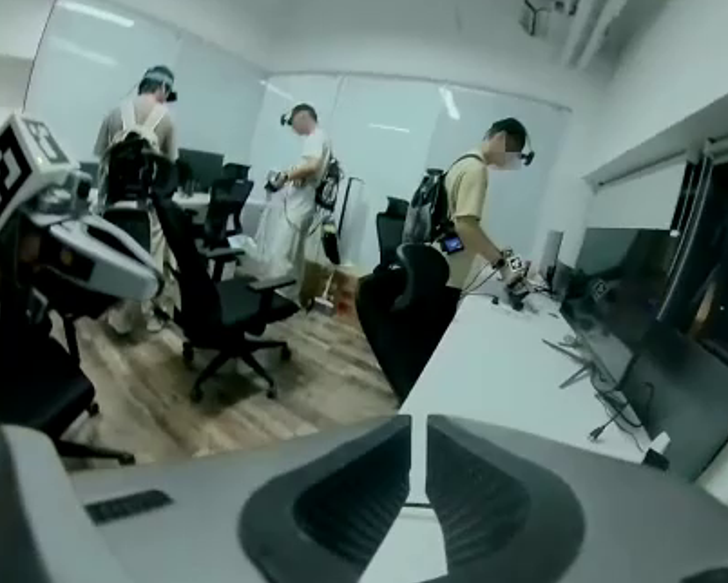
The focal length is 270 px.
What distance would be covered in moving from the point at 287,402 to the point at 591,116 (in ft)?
10.459

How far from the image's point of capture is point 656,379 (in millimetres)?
411

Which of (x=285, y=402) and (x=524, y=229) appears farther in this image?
(x=524, y=229)

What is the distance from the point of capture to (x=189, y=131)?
257.5cm

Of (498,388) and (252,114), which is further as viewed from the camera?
(252,114)

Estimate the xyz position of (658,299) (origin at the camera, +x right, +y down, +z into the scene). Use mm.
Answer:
(553, 22, 339)

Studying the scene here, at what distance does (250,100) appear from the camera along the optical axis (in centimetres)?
296.8

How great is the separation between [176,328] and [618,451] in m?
2.376

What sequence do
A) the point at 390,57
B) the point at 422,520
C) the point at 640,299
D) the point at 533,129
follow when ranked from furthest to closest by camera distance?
the point at 390,57 > the point at 533,129 > the point at 640,299 > the point at 422,520

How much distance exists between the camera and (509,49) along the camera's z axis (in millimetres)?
1770

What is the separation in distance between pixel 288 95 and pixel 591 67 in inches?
128.40

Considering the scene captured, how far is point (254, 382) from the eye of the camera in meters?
1.547

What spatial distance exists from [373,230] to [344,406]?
178.6 cm

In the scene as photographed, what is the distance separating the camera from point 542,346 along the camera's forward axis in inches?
32.35

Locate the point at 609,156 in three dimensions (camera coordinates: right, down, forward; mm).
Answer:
(1584, -909, 1238)

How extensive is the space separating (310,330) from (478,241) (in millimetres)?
1536

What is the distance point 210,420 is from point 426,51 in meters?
3.363

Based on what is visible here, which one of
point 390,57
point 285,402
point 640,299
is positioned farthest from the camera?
point 390,57

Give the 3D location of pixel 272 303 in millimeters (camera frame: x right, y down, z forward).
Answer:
(-494, 64, 1483)

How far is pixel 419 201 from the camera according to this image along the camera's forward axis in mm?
1363

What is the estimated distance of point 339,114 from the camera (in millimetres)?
2683

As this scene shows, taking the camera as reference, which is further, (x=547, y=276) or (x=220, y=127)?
(x=220, y=127)

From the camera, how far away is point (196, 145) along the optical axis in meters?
2.714
